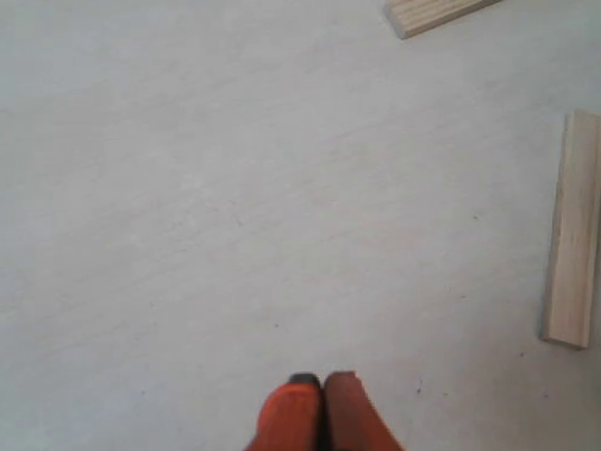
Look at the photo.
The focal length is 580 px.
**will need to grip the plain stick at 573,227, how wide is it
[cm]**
1.9

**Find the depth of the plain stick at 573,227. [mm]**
245

